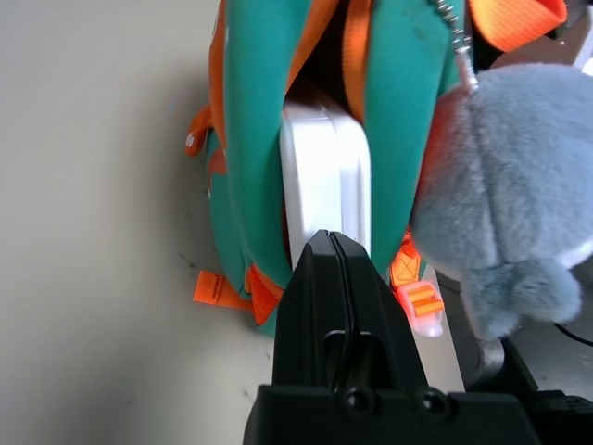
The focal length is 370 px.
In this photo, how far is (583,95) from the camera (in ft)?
0.382

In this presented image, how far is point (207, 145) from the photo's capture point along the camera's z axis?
0.951 feet

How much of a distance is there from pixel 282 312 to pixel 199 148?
229 millimetres

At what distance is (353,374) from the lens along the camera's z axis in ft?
0.286

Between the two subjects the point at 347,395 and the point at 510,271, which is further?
the point at 510,271

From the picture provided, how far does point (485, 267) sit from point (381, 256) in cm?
4.6

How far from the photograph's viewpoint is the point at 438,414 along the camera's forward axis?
0.198ft

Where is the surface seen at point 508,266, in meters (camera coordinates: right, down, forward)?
(0.067, 0.013, 0.116)

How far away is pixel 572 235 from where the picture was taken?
0.108 m

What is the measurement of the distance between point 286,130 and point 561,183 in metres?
0.089

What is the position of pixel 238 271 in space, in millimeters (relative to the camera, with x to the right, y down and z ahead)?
(-38, 30, 242)

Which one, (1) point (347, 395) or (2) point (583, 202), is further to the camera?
(2) point (583, 202)

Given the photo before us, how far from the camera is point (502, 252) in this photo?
11.6cm

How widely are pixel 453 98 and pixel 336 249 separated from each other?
0.073 meters

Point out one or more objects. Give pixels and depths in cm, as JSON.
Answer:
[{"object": "pencil case", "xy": [326, 177], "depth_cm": 13.0}]

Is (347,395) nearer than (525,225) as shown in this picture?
Yes

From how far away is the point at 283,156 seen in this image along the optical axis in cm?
13.2

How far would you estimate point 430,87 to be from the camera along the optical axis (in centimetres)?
12.5
